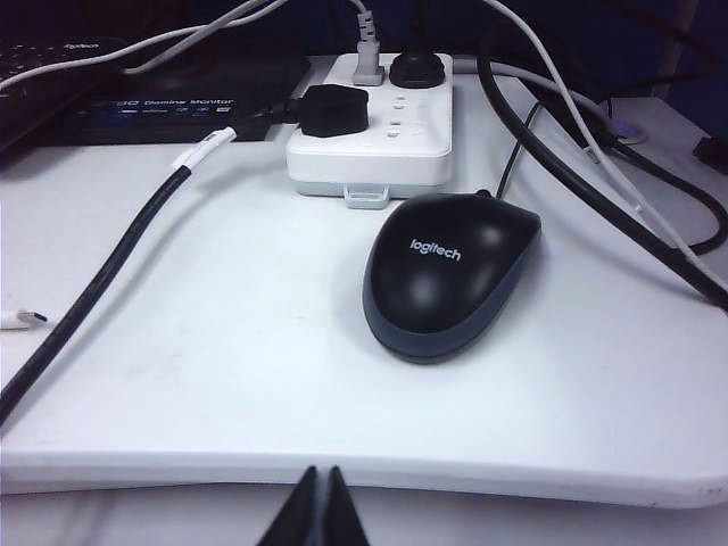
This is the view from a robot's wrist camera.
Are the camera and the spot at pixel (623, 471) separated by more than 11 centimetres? yes
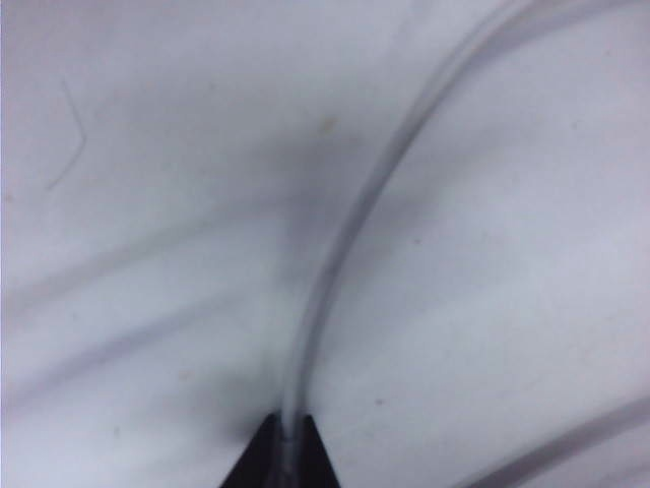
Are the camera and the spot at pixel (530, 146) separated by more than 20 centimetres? no
